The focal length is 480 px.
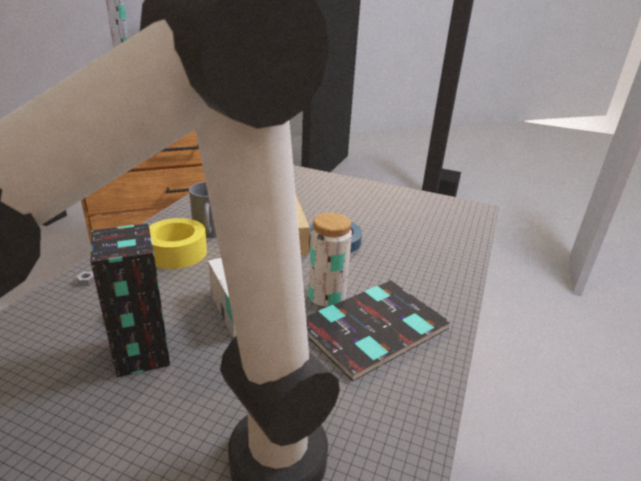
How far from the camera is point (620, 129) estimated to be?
6.694ft

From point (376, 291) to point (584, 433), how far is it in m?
1.128

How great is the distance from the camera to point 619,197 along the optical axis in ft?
6.296

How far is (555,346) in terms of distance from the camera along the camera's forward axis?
186.2cm

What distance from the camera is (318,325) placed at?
754mm

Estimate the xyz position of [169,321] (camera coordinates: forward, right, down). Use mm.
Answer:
(763, -241, 130)

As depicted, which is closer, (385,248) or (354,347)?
(354,347)

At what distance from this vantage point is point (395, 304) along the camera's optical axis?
31.85 inches

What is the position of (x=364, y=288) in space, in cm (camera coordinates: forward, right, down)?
(86.8, 8.0, 8.7)

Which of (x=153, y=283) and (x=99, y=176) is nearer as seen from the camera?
(x=99, y=176)

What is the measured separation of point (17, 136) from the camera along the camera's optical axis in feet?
0.922

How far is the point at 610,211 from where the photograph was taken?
1956 millimetres

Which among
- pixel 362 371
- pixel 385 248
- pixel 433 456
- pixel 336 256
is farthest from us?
pixel 385 248

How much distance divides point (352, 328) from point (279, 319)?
0.364 metres

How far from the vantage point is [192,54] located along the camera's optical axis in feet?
0.856

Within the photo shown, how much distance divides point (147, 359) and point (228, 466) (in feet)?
0.650
